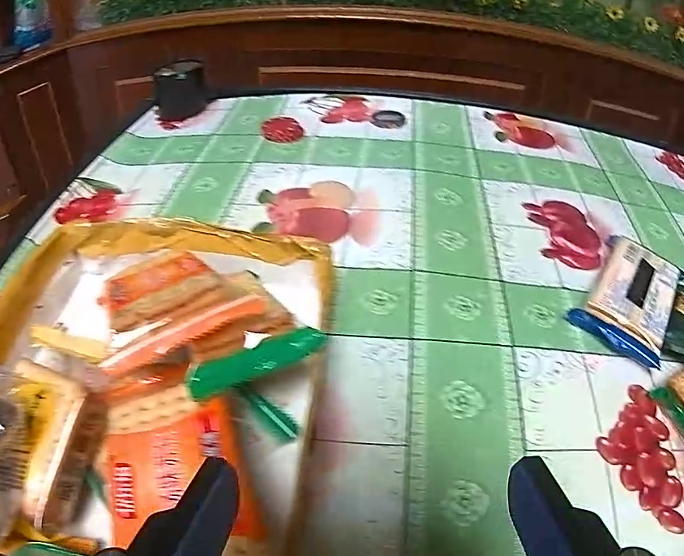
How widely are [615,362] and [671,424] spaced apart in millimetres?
54

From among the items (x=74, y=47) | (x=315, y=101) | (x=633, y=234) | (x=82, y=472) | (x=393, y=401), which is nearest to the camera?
(x=82, y=472)

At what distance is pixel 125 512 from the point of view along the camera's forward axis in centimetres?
15.3

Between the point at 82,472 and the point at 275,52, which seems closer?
the point at 82,472

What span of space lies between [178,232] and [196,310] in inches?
4.26

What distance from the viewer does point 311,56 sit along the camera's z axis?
1117 mm

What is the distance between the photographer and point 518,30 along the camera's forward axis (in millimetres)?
1019

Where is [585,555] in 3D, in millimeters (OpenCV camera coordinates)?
(43, 48, 67)

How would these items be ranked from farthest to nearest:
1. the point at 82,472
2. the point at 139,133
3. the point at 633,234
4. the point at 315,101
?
the point at 315,101 > the point at 139,133 > the point at 633,234 > the point at 82,472

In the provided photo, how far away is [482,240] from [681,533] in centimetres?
24.2

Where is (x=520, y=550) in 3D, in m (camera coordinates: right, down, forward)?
(0.081, 0.122, 0.181)

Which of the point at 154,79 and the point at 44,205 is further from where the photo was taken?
the point at 154,79

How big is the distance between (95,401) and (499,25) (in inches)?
46.39

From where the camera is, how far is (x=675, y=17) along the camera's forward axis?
0.95 meters

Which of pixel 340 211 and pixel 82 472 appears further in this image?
pixel 340 211

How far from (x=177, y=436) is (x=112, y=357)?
0.139 feet

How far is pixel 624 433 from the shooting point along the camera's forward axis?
0.22 metres

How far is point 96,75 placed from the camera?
3.720 feet

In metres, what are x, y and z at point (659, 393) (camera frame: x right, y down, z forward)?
(0.187, 0.063, 0.232)

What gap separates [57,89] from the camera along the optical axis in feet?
3.67

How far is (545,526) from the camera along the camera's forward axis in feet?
0.27

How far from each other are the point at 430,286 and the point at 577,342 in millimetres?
101

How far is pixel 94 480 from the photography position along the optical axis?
0.19 metres
